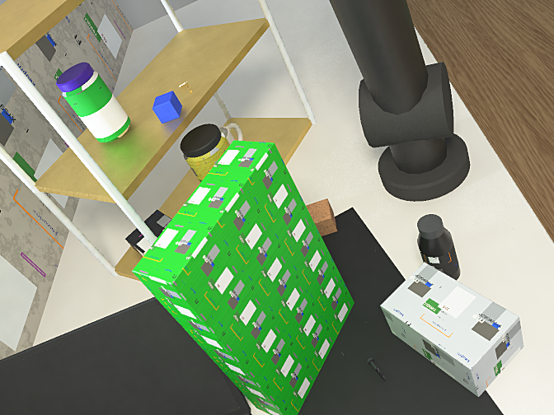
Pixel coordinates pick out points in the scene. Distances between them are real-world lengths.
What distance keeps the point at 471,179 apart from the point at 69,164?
629 millimetres

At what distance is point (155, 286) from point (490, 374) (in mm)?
374

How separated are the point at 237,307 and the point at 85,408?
294 millimetres

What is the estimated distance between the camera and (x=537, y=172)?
5.122 feet

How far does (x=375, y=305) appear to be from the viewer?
2.371ft

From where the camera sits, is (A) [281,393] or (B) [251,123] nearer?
(A) [281,393]

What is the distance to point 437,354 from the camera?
60.0cm

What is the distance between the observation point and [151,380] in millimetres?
657

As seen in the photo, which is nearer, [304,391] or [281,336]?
[281,336]

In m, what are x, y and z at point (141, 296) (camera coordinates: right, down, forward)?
(-0.238, 0.156, 0.917)

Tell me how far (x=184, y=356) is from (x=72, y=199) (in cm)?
69.4

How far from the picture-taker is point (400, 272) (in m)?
0.747

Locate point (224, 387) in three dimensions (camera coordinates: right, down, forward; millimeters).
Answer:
(-66, 226, 659)

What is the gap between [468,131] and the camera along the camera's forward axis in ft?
2.924

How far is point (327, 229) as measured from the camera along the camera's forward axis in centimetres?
83.9

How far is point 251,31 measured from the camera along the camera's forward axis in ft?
3.000
